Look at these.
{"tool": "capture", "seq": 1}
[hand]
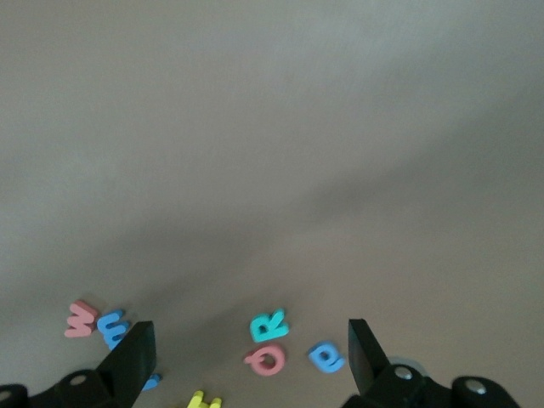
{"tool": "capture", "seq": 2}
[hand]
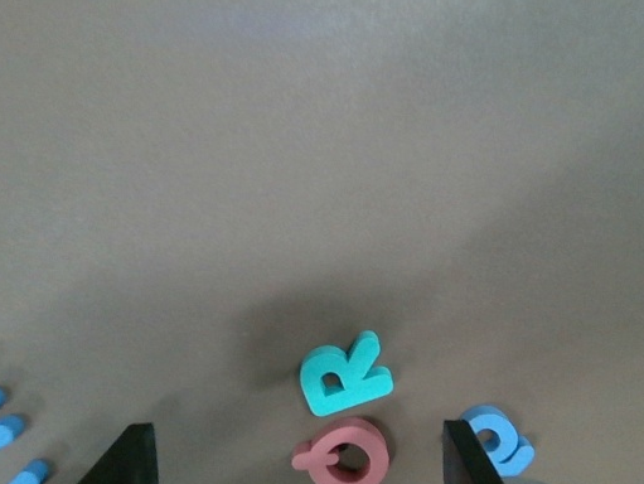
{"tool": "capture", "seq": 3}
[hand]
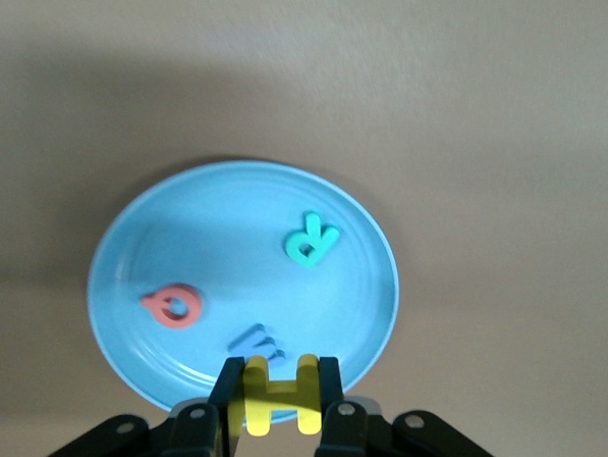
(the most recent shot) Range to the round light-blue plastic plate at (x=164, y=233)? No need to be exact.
248 mm
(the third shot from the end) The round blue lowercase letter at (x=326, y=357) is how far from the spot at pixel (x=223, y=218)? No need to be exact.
174 mm
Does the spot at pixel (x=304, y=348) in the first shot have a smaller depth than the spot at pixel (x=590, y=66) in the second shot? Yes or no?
no
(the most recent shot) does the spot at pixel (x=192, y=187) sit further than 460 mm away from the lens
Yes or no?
no
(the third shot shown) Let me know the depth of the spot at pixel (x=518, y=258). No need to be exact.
295 mm
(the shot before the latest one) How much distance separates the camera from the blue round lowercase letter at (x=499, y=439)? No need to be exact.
195 mm
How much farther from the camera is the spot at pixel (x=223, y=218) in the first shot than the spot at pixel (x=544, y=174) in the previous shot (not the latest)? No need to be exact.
117 mm
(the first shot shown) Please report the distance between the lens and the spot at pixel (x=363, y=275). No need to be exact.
315 mm
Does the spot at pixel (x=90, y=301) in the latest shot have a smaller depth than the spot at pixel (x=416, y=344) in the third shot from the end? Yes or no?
yes
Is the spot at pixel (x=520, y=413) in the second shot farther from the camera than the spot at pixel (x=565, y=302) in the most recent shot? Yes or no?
no
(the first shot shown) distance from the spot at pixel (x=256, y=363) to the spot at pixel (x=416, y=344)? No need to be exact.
163 mm
